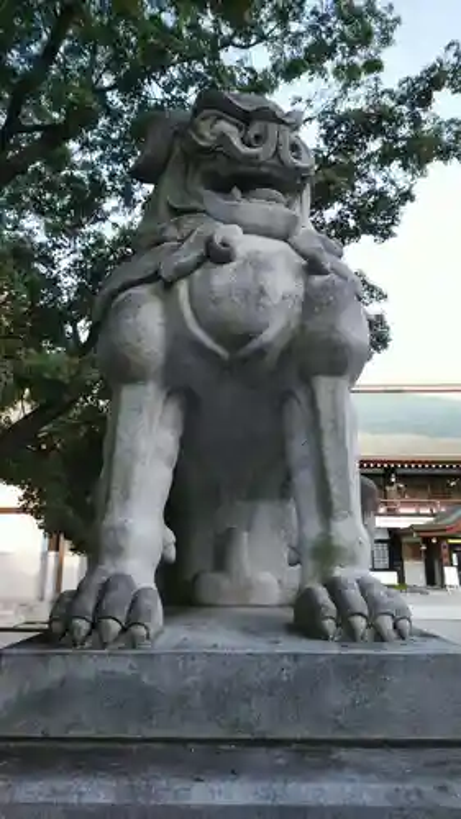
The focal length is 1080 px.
- how wide would u say the stone komainu statue is
Roughly is fine.
- 65 cm.
- From the image, estimate how long the stone komainu statue really is. Roughly is fine.
- 140 cm.
- Please tell me the depth of the stone komainu statue as seen from the camera. Roughly is fine.
- 305 cm.
